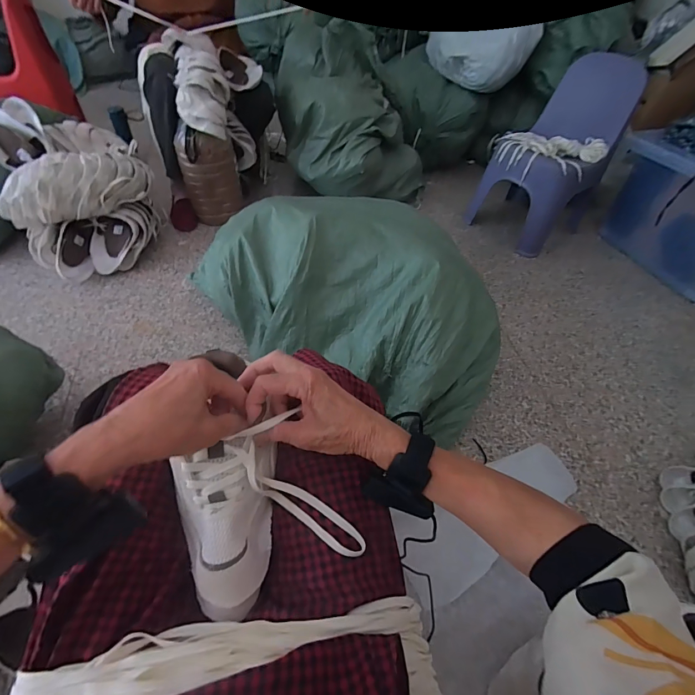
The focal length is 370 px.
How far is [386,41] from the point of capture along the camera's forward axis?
2123 mm

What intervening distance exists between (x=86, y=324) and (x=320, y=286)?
70.3 centimetres

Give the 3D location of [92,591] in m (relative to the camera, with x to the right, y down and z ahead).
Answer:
(-0.214, 0.205, 0.312)

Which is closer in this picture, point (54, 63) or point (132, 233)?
point (132, 233)

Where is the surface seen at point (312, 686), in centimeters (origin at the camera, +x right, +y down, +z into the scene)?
(-2.5, 24.9, 27.2)

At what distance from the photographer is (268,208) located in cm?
89.8

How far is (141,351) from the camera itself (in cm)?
101.3

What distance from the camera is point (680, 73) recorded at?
1512 millimetres

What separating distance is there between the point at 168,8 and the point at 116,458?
1677mm

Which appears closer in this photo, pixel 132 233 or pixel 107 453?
pixel 107 453

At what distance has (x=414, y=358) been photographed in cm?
80.2

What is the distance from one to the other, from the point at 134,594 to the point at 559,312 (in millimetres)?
1318

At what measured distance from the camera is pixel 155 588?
0.338 meters

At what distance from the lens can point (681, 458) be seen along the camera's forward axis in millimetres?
911

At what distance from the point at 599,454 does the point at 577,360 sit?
311 mm

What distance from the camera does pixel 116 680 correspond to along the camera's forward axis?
0.929 ft

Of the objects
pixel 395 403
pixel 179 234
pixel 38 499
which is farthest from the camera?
pixel 179 234

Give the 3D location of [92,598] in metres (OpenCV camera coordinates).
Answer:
(-0.213, 0.210, 0.310)

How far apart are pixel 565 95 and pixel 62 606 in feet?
6.220

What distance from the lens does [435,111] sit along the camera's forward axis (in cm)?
165.4

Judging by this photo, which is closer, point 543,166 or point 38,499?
point 38,499

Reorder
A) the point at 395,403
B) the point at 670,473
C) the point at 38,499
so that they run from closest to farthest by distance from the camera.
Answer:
the point at 38,499 → the point at 395,403 → the point at 670,473

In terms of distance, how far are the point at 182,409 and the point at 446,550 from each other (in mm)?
625
